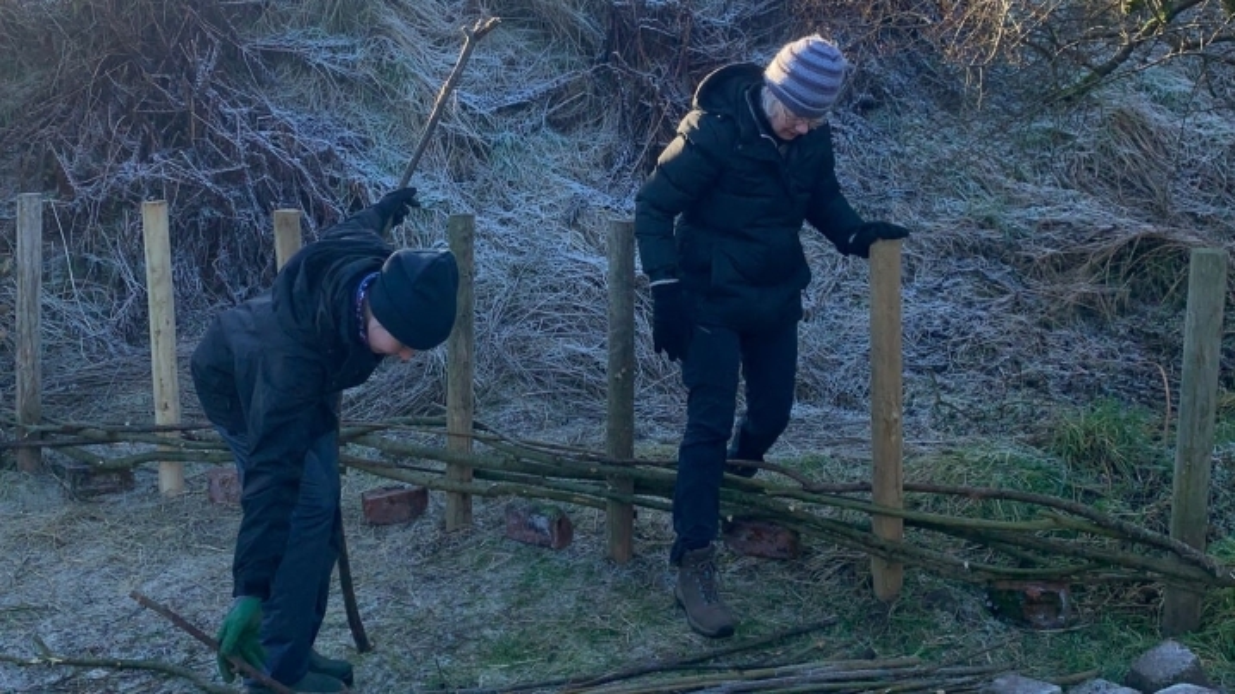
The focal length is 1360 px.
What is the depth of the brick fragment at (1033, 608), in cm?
430.5
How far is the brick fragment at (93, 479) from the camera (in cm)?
582.0
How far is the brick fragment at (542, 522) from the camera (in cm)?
509.0
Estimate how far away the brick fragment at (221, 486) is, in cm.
560.2
